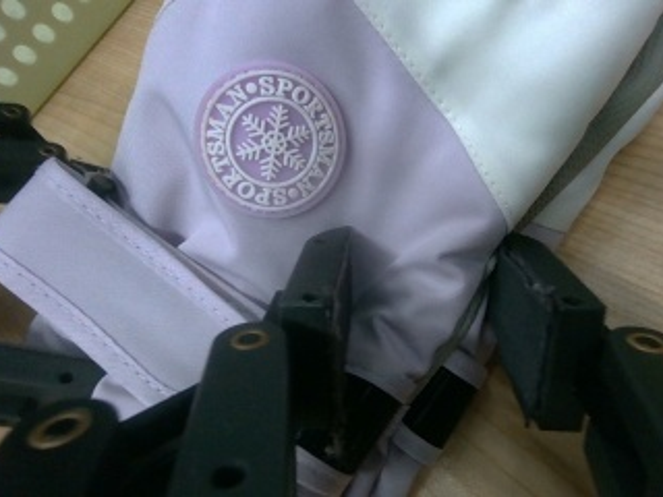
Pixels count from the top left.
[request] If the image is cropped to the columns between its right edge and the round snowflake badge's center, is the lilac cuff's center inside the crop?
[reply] yes
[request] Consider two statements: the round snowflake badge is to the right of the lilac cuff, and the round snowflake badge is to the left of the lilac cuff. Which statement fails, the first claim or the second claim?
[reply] the first claim
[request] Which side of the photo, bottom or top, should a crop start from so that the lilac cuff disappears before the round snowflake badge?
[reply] bottom
